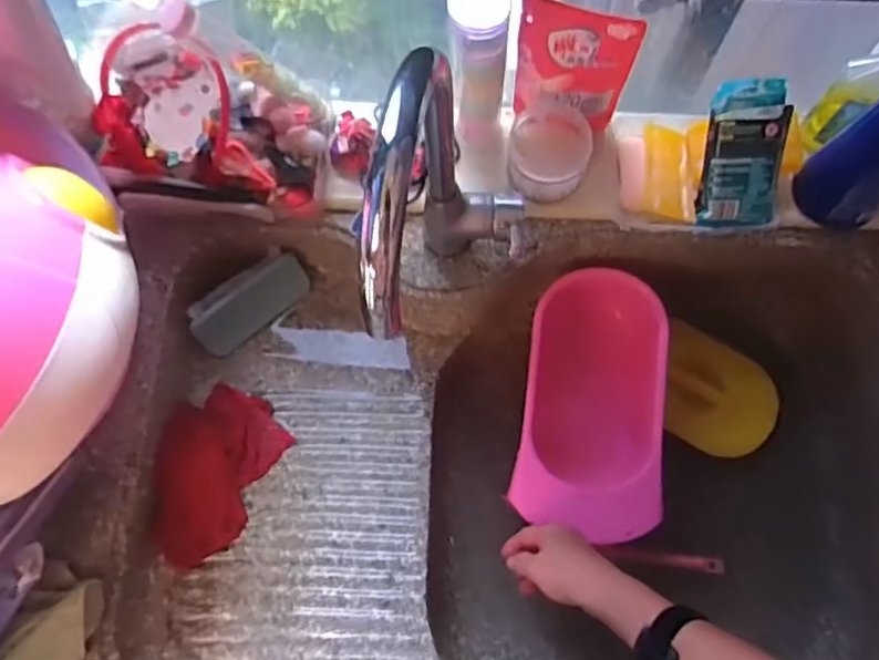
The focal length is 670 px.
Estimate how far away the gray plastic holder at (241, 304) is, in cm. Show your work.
Edges: (196, 340), (302, 264)
Real span ≈ 14.9 cm
Apparent span = sqrt((302 - 196)^2 + (340 - 264)^2) = 130 px
Depth = focal length * real span / apparent span = 670 * 14.9 / 130 = 76.8 cm
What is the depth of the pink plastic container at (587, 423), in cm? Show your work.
Edges: (600, 267), (591, 543)
Real span ≈ 31.3 cm
Apparent span = sqrt((600 - 591)^2 + (543 - 267)^2) = 276 px
Depth = focal length * real span / apparent span = 670 * 31.3 / 276 = 76.0 cm
